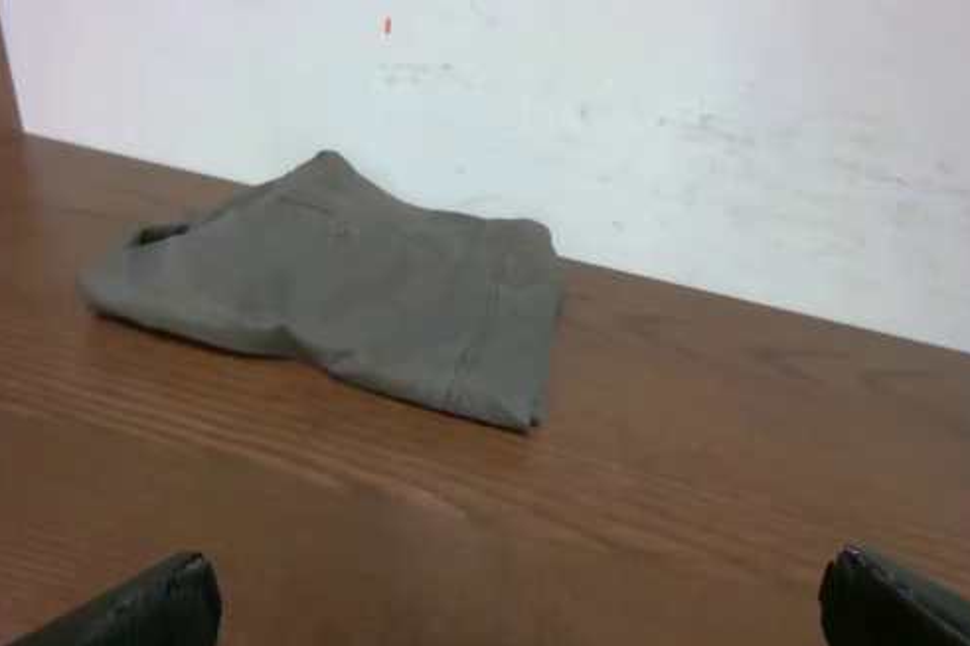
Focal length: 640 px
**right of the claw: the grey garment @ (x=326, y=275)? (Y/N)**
N.

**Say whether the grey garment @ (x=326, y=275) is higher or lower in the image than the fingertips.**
Higher.

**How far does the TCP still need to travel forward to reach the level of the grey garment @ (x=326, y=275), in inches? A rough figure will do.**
13 inches.

